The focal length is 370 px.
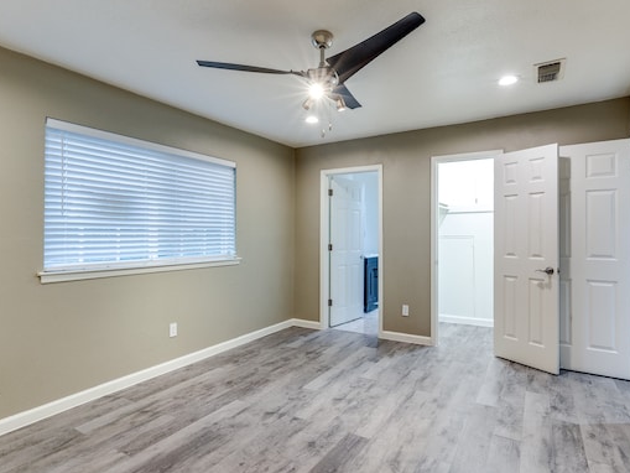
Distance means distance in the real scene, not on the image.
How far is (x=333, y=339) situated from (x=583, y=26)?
3618mm

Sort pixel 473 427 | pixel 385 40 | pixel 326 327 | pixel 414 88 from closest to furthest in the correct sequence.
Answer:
pixel 385 40 < pixel 473 427 < pixel 414 88 < pixel 326 327

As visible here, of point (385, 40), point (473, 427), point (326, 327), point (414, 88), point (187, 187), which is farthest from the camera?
point (326, 327)

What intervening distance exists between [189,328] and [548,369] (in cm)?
332

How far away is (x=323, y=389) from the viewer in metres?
3.01

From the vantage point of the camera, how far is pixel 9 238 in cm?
249

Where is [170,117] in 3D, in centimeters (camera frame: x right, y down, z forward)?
(-134, -111, 351)

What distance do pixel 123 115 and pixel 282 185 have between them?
7.20 feet

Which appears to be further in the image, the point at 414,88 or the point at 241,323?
the point at 241,323

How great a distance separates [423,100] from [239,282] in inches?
107

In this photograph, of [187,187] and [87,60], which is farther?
[187,187]

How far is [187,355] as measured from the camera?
364cm

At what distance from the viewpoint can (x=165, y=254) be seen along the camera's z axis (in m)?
3.51

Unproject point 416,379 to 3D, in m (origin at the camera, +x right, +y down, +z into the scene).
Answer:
(0.88, 1.23, 3.17)

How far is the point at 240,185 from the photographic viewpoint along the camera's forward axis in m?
4.30

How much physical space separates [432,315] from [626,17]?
118 inches

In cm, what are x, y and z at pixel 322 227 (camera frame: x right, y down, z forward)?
(10, -12, 493)

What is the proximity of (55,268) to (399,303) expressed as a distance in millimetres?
3324

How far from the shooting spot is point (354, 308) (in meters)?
5.44

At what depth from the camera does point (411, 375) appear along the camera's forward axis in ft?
10.7

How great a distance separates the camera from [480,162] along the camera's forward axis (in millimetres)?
4929

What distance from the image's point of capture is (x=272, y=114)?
3.75 m

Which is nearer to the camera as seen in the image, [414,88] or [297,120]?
[414,88]
